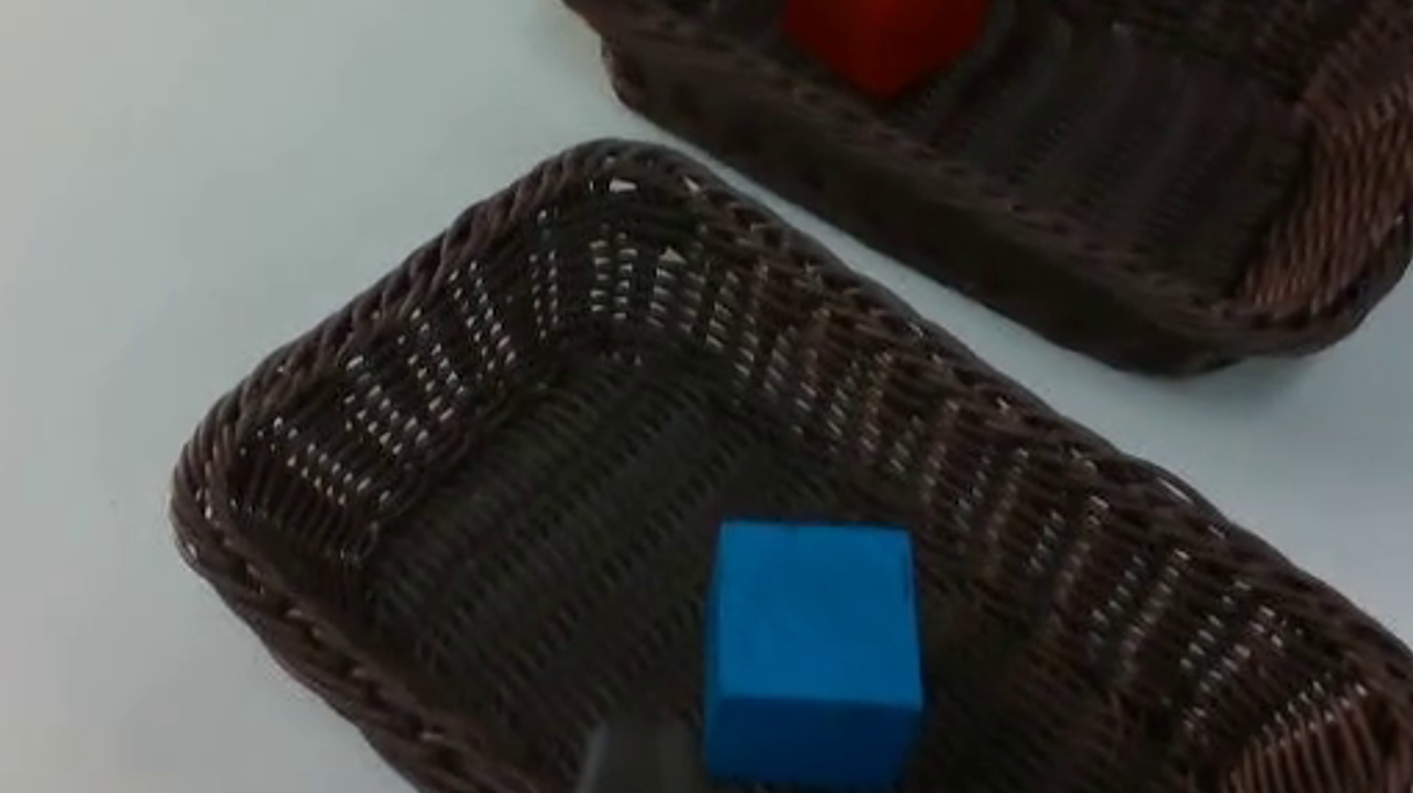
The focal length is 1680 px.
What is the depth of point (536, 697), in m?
0.457
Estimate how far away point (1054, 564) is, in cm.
45.9
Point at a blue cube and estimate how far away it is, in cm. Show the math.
Position in the image: (813, 630)
Edge pixels: (810, 785), (820, 525)
Span in pixels = sqrt((820 - 810)^2 + (785 - 525)^2) = 260 px
Actual span ≈ 6.8 cm
Depth = focal length * actual span / span in pixels = 1680 * 6.8 / 260 = 43.9 cm
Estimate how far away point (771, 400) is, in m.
0.506
